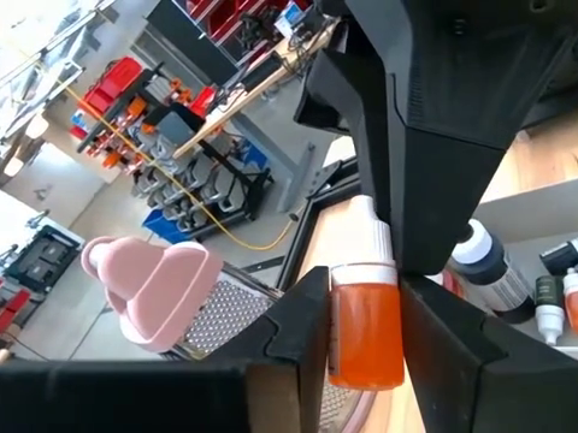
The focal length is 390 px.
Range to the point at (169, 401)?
About 0.04 meters
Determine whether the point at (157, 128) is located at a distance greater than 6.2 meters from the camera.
No
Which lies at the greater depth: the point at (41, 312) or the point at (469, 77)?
The point at (41, 312)
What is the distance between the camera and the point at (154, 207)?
About 3.53 meters
